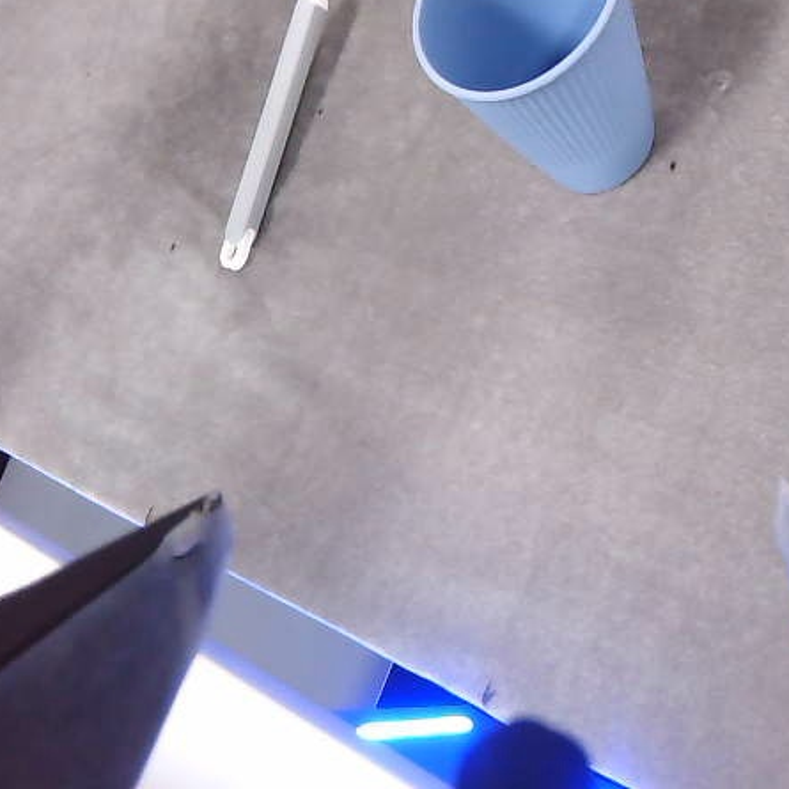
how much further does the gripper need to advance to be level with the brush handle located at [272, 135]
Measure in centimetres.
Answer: Still 35.3 cm.
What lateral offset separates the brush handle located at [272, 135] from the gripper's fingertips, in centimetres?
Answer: Estimate: 13.4 cm left.
